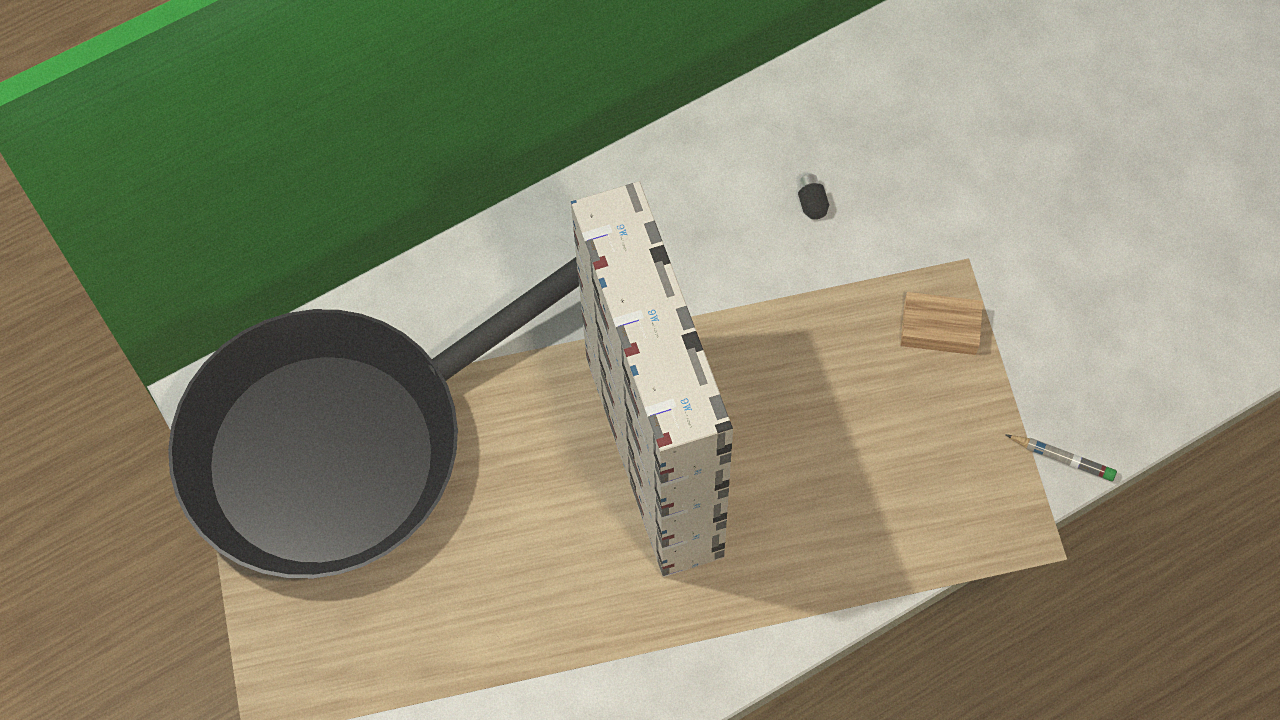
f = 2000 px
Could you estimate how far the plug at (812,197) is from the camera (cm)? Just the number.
177
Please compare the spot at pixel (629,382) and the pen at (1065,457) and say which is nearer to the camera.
spot at pixel (629,382)
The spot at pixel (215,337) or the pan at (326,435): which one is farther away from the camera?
spot at pixel (215,337)
